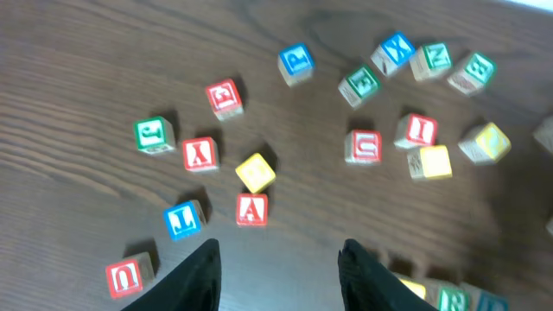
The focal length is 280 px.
Quick one: lateral offset from the jaws to the blue-lettered cube @ (394, 52)? Roughly is fine. Say it as you would aloud.
=> thirteen centimetres to the right
Which side would I find the yellow cube @ (429, 158) on relative to my fingers, left or right?
=> right
For this image, determine the depth of the blue-lettered cube @ (394, 52). Roughly is fine. Say it as you would aloud.
=> thirty-one centimetres
